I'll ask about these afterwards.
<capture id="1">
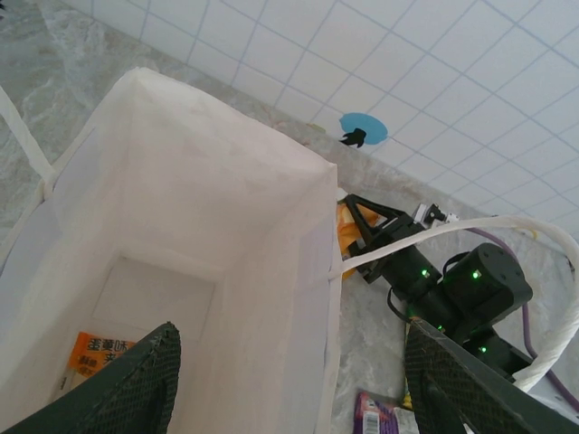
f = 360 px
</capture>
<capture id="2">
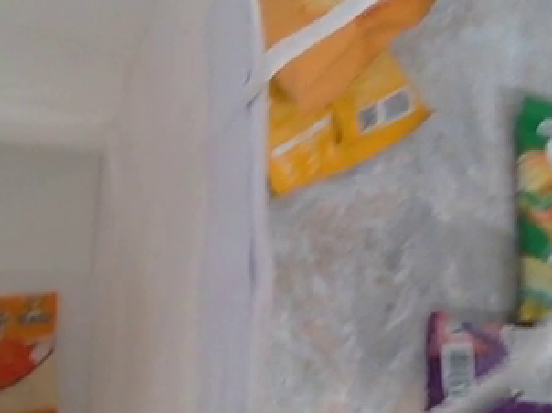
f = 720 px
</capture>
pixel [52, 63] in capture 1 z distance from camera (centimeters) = 44.4
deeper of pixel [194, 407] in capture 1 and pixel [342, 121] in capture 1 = pixel [342, 121] in capture 1
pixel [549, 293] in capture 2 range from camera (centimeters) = 45.6
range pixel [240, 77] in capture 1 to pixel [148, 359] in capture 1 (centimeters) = 55.9
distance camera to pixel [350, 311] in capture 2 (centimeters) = 43.4
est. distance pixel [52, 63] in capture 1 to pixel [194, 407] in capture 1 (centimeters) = 44.2
